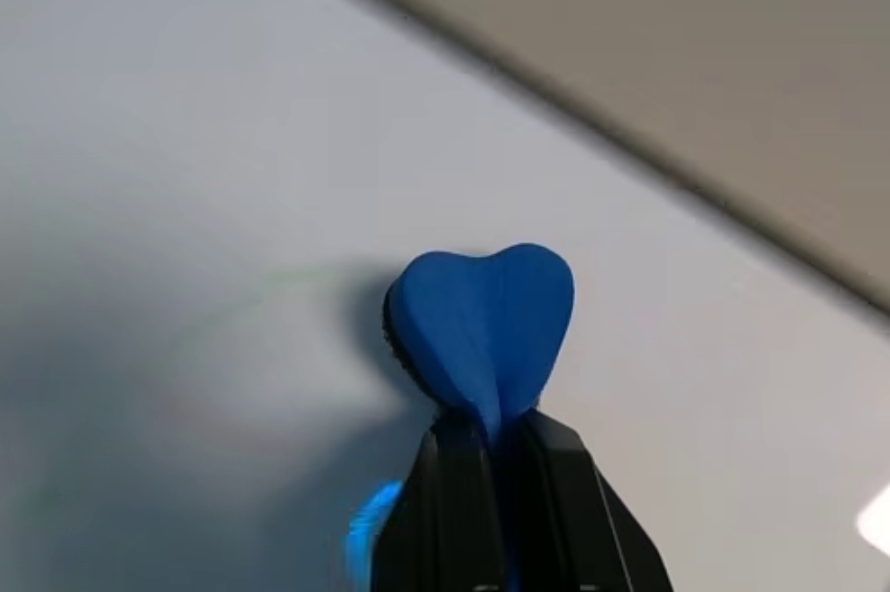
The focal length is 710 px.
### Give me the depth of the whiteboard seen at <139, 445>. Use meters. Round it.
0.17m, roughly.

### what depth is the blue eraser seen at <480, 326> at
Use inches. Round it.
Depth: 6in.

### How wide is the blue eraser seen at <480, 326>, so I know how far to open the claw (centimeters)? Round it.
Looks like 4cm.

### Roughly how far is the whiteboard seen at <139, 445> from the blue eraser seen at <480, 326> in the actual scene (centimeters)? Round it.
roughly 9cm

